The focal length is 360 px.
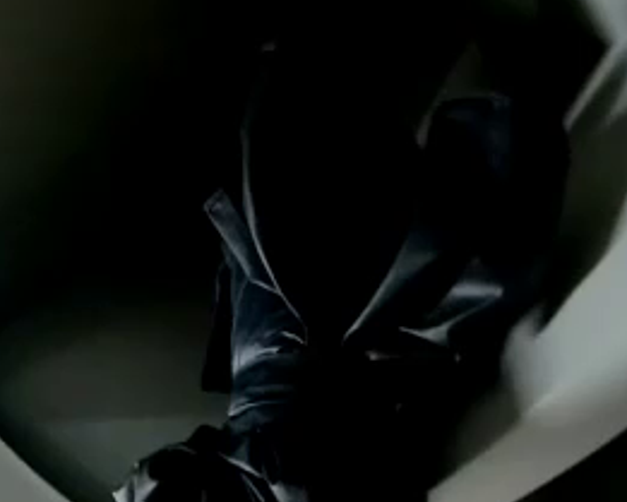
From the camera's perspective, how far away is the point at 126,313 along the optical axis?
0.24m

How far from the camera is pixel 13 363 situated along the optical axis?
0.17 metres

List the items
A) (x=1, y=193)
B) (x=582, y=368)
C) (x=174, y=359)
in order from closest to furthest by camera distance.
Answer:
(x=582, y=368), (x=1, y=193), (x=174, y=359)

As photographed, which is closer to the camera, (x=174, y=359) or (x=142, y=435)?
(x=142, y=435)

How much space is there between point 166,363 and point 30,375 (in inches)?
3.42

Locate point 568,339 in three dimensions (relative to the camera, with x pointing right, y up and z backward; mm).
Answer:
(51, -14, -65)

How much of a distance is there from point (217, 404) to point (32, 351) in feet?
0.41

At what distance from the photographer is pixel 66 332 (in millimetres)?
203

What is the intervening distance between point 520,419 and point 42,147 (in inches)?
8.84

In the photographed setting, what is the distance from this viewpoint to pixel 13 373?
0.536ft

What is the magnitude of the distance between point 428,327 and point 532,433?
34 millimetres

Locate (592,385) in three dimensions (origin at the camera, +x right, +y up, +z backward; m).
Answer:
(0.051, -0.020, -0.055)

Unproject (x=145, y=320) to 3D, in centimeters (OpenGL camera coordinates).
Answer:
(-12.0, -4.5, -24.0)

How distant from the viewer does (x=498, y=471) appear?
66 mm

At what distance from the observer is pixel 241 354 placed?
0.09m

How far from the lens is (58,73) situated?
0.16 m

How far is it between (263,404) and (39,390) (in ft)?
0.56

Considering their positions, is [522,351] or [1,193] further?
[1,193]

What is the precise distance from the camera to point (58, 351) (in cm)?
18.9

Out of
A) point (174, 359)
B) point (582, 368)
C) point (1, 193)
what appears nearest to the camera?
point (582, 368)

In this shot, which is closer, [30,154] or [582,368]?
[582,368]

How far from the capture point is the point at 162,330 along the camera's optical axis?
23.9 centimetres
